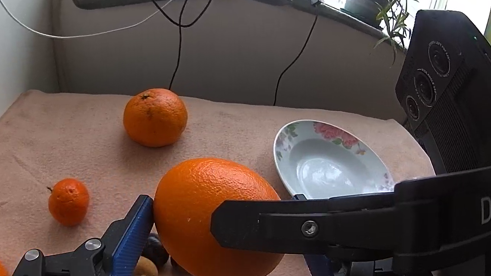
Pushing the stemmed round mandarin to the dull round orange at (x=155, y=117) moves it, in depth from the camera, farther
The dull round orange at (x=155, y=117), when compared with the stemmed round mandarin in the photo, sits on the right.
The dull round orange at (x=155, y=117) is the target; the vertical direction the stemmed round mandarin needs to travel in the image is up.
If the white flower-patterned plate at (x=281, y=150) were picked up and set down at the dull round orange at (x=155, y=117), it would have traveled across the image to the left.
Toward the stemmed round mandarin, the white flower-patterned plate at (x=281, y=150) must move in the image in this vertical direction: down.
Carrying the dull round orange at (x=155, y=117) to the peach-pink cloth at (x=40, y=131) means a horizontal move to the left in the frame.
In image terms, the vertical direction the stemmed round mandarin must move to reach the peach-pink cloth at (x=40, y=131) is up.
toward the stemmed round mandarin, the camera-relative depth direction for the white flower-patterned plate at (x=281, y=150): closer
